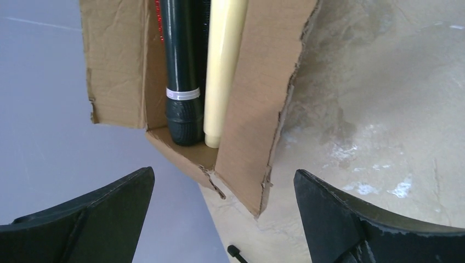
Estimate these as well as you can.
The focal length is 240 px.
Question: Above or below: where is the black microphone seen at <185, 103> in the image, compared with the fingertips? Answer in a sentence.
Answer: In the image, the black microphone seen at <185, 103> is above the fingertips.

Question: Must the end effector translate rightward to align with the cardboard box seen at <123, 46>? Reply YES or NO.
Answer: NO

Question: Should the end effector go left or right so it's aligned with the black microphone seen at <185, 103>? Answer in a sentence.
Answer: To center on the black microphone seen at <185, 103>, the arm must translate left.

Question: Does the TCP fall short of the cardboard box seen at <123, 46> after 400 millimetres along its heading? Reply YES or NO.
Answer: NO

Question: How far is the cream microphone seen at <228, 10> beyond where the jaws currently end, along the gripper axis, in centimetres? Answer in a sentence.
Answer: For the fingertips to be even with the cream microphone seen at <228, 10>, the arm must advance 12.3 centimetres.

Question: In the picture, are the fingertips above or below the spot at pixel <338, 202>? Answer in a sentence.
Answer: In the picture, the fingertips are above the spot at pixel <338, 202>.

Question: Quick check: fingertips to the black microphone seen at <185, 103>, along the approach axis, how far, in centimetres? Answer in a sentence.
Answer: Ignoring sideways offset, the black microphone seen at <185, 103> is ahead of the fingertips along the approach axis by 11.3 centimetres.

